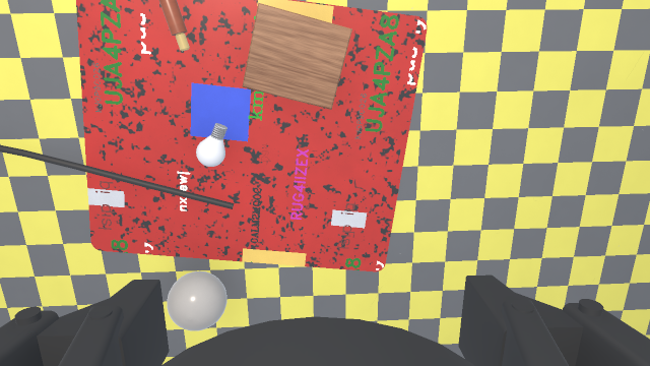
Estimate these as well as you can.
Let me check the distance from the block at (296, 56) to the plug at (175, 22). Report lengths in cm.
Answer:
11 cm
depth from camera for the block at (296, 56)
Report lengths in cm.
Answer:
31 cm
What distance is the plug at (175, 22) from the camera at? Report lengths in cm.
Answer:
34 cm
